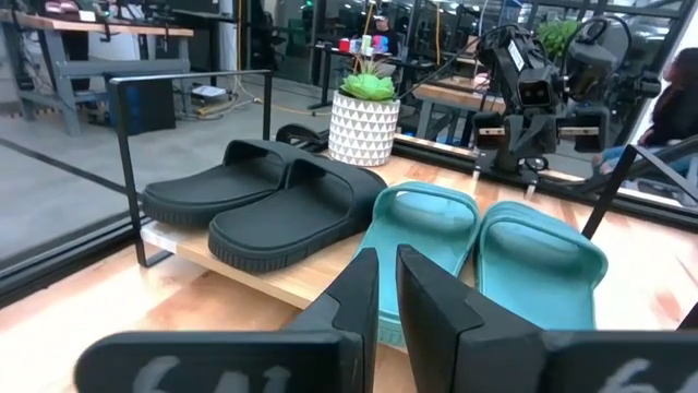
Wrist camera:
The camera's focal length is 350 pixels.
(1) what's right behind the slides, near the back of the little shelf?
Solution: a green succulent in a patterned white pot is behind them.
(2) Which one is farther, camera-wise: pixel (176,358) or the shelf at (305,276)?
Solution: shelf at (305,276)
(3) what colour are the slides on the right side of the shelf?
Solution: teal
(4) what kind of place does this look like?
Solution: it looks like an indoor workshop or robotics lab with workbenches and equipment.
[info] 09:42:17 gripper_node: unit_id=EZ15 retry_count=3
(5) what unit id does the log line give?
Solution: EZ15
